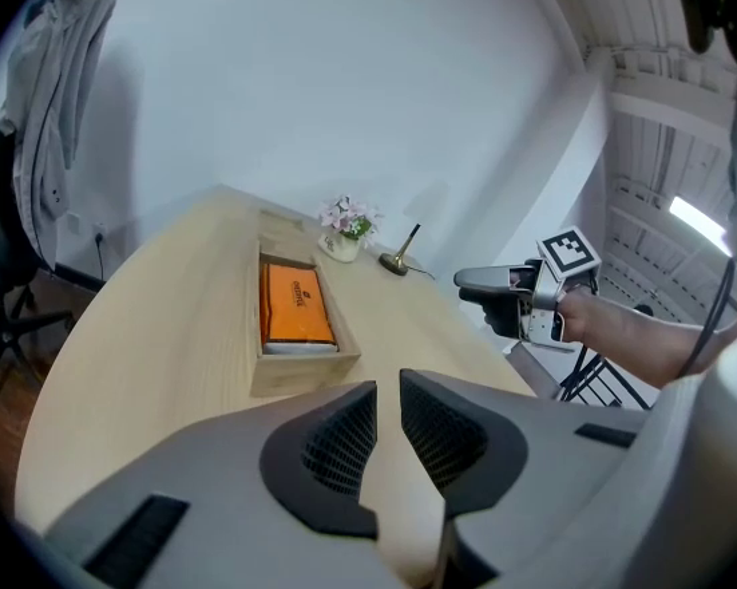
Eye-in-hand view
1. how far away is the spot at pixel <409, 387> from the camera in this shot
I need it in centimetres. No need to be exact. Return JSON.
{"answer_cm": 10}
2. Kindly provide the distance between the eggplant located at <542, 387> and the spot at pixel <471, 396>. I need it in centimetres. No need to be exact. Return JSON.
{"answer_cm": null}
3. Estimate depth: the spot at pixel <319, 234>. I need it in centimetres. No need to be exact. Return JSON.
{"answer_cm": 69}
4. Is distance camera to the box located at <308, 368> smaller than 17 cm? Return JSON.
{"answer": false}
